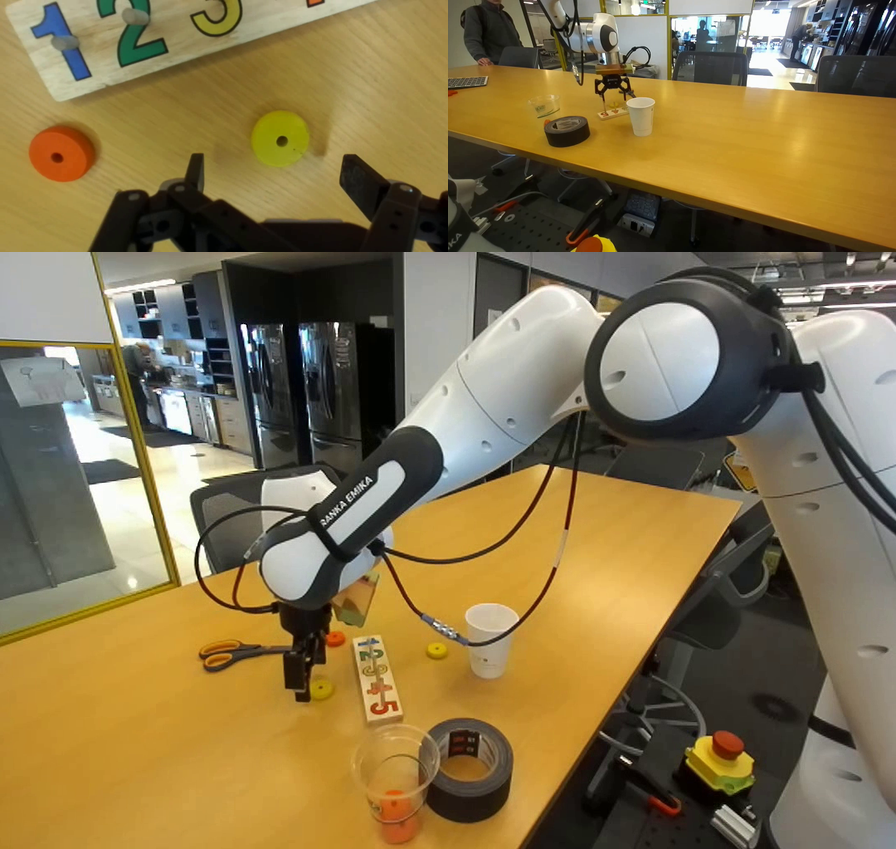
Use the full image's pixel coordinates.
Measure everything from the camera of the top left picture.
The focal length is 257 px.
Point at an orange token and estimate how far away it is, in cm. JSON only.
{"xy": [62, 154], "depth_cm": 16.2}
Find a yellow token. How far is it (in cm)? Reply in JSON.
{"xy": [280, 138], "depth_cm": 16.4}
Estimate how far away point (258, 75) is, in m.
0.157
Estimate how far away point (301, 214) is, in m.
0.192
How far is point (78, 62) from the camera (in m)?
0.141
